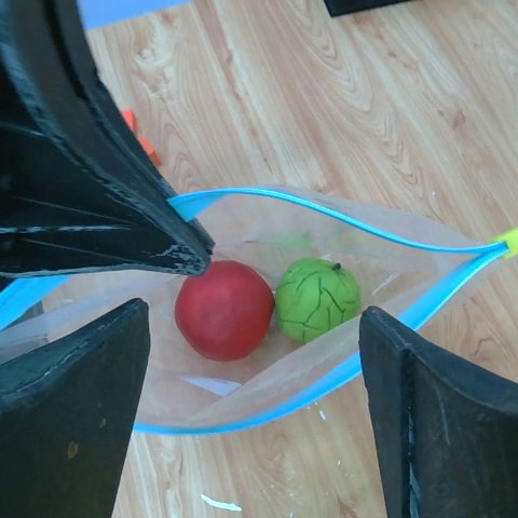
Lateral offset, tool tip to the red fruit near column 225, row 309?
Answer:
Roughly 2.9 cm to the left.
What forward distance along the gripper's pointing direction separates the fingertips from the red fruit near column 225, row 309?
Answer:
About 11.0 cm along the axis.
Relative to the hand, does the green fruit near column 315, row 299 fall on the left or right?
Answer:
Right, as far as I can tell.
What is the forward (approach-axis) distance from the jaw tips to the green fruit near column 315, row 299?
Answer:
11.9 cm more.
